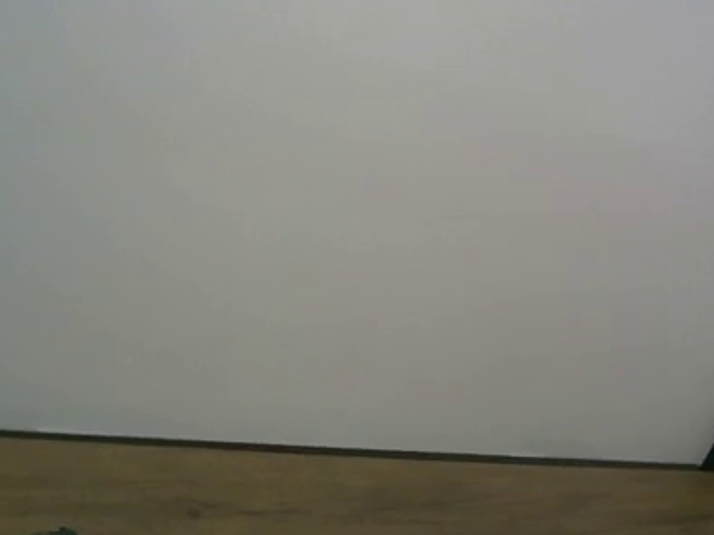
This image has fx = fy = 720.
> If I'm looking through this camera, how far away is point (183, 515)?
[a] 262 mm [b] 406 mm [c] 976 mm [d] 629 mm
[d] 629 mm
> Which sits closer to the camera, point (523, 226) or point (609, 370), in this frame?
[a] point (523, 226) [b] point (609, 370)
[a] point (523, 226)
> How far does point (204, 454) sit from point (523, 226)?
[a] 285 mm [b] 402 mm
[b] 402 mm
> depth check: point (204, 454) vs point (75, 164), which is farther
[a] point (204, 454) [b] point (75, 164)
[a] point (204, 454)
> Looking at this photo, is point (343, 532) or point (678, 235) farther from where the picture was taken?
[a] point (678, 235) [b] point (343, 532)
[a] point (678, 235)
> Tell me how far it is between point (75, 164) and point (183, 515).
[a] 595 mm [b] 314 mm
[b] 314 mm
